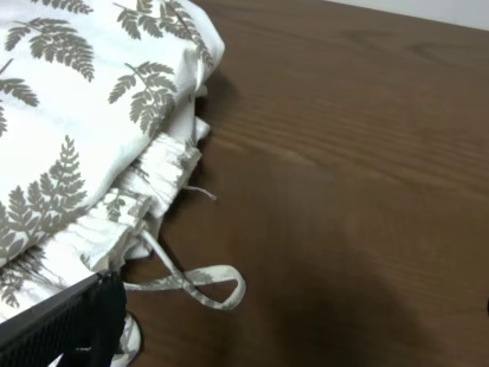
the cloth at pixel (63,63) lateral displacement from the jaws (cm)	15.1 left
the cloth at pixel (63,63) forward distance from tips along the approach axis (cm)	17.2
